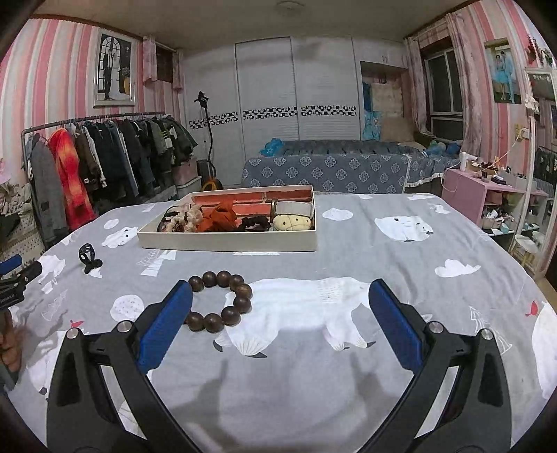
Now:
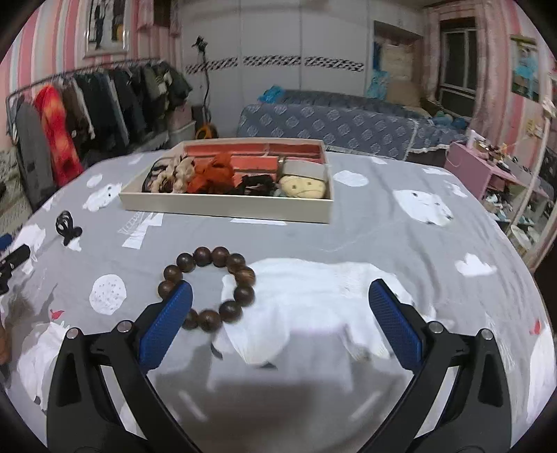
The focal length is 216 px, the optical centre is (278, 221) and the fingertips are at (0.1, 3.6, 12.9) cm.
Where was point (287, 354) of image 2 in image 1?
[276, 346]
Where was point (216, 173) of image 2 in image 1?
[220, 216]
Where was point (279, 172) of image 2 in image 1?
[272, 213]
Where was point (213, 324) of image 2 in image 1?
[216, 325]
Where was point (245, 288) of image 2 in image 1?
[242, 298]
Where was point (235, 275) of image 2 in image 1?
[236, 290]
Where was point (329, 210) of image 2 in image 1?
[315, 240]
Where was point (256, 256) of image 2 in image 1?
[254, 279]
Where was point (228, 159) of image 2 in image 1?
[230, 204]
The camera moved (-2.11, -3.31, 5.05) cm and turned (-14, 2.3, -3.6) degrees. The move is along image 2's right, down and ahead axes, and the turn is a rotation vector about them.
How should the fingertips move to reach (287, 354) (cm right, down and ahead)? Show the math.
In image 1: (276, 346)
Lens distortion: large, but it mostly cancels out here
Without the rotation = (276, 346) rotated by (14, -2.3, 3.6) degrees = (262, 283)
Disparity in y = 283 - 354 = -71 px
Pixels from centre = 283 - 221 = 62 px
Depth = (focal length * move down - pixels from centre * move ahead) / disparity = (216 * (-3.31) - 62 * 5.05) / (-71) = (-714.96 - 313.1) / (-71) = -1028.06 / (-71) = 14.5 cm
Right of the camera ~ 0.8 cm
Down from the camera ~ 10.3 cm
Offset = (right, down, depth) - fingertips = (0.8, 10.3, 14.5) - (0.1, 3.6, 12.9) = (0.7, 6.7, 1.6) cm
Between the fingers? no
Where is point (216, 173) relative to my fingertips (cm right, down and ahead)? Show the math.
In image 1: (220, 216)
Lens distortion: too large to triangulate
Depth by eye ~ 29.0 cm
Right of the camera ~ -8.6 cm
Down from the camera ~ -6.8 cm
Offset = (right, down, depth) - fingertips = (-8.6, -6.8, 29.0) - (0.1, 3.6, 12.9) = (-8.7, -10.4, 16.1) cm
Between the fingers? no
